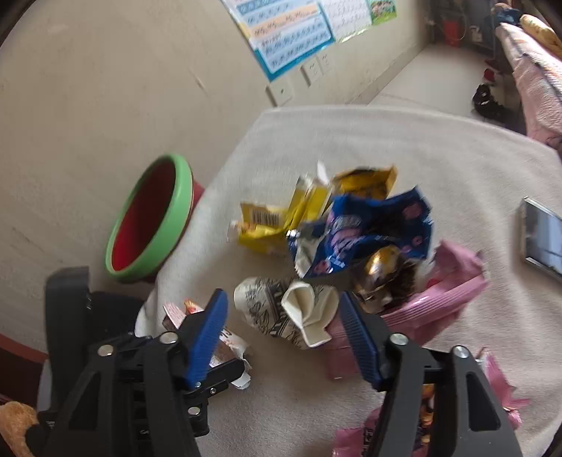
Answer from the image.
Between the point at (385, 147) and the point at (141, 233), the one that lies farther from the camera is the point at (141, 233).
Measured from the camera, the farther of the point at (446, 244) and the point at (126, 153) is the point at (126, 153).
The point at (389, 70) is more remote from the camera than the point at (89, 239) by 536 millimeters.
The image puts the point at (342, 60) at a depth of 744 millimeters.
